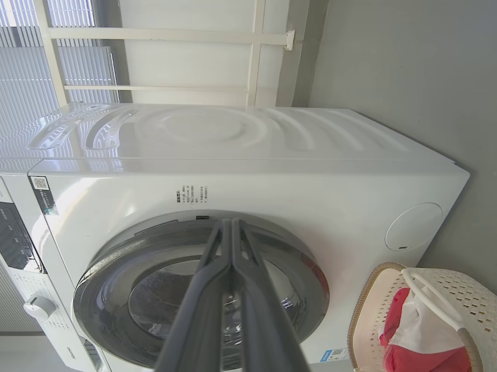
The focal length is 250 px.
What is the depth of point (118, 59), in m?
1.003
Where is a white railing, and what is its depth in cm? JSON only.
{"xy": [254, 37], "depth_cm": 95.5}
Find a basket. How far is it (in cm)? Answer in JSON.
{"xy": [486, 332], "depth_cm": 25.7}
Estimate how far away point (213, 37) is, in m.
0.966
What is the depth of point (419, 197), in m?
0.386
